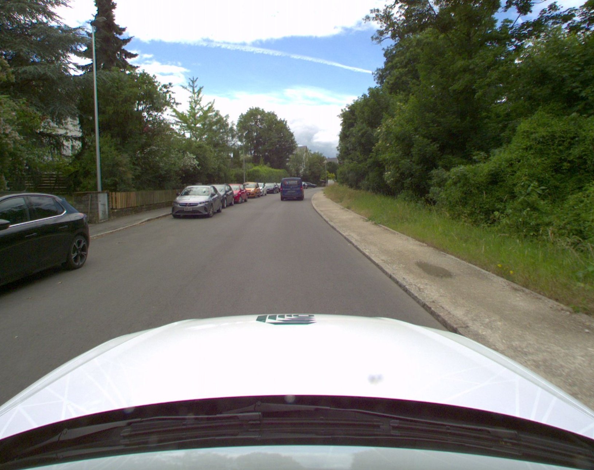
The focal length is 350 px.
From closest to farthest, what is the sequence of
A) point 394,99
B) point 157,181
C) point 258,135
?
1. point 157,181
2. point 394,99
3. point 258,135

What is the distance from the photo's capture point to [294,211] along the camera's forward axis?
18.4 metres

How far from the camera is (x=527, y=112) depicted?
14451mm

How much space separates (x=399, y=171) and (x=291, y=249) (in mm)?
11306

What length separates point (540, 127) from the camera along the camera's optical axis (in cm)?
1046

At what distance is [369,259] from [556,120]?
8.49 m

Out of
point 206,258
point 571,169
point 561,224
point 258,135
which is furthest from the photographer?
point 258,135

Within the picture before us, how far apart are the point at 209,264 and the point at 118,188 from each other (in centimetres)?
1102

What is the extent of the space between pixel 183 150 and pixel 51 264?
22.7 meters

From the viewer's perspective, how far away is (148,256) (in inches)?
293

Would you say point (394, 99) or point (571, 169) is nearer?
point (571, 169)

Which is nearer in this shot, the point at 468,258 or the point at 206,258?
the point at 468,258

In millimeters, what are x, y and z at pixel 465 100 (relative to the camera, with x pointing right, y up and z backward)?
(6985, 5532, -14417)

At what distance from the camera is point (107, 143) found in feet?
54.5

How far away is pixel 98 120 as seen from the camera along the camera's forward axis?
1733 cm

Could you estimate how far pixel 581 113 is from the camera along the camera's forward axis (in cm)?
1085

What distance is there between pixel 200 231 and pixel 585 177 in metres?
11.1

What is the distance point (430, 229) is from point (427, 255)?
5.38 ft

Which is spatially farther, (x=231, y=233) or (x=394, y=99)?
(x=394, y=99)

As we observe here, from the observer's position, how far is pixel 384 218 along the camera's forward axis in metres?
11.9

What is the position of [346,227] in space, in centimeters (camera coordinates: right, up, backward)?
(151, 26, -1136)

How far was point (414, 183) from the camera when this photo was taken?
15.9 metres

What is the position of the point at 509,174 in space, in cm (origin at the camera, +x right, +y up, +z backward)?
(624, 180, -1065)
